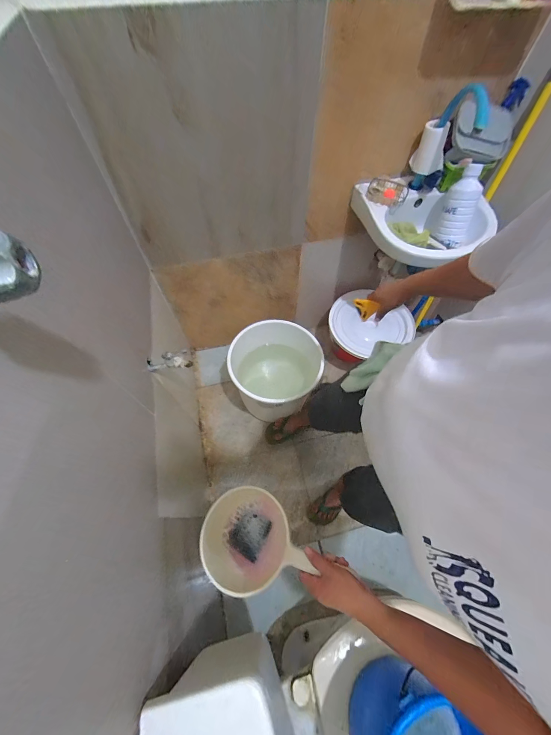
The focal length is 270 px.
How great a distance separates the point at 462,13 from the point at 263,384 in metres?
1.260

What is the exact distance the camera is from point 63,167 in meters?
0.710

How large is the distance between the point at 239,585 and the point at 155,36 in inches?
42.88

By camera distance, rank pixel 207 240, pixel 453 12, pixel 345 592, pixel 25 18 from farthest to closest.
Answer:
pixel 207 240, pixel 453 12, pixel 25 18, pixel 345 592

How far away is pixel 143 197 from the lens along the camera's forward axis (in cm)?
83.7

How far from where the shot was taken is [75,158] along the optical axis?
0.705 meters

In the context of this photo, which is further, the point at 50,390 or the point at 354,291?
the point at 354,291

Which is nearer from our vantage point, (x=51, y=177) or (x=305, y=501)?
(x=51, y=177)

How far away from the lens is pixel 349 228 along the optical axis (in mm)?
1092

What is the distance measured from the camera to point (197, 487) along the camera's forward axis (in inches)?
46.34

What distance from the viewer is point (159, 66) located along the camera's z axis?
2.004ft

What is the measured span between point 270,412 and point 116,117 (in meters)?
1.100

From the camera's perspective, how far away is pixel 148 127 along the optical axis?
71.5 centimetres

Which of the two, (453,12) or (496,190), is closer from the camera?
(453,12)

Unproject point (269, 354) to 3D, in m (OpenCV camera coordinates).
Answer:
(-0.031, -0.067, 1.354)

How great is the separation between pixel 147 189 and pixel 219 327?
2.204ft

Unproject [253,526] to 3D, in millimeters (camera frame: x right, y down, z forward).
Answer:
(-47, 346, 591)

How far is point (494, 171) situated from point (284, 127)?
2.187 ft

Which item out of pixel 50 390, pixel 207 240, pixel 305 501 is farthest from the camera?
pixel 305 501

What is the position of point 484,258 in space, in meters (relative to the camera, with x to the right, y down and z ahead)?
(0.222, -0.116, 0.290)

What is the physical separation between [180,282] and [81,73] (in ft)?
1.960

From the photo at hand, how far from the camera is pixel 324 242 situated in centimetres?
113.2

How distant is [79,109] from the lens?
0.635 metres
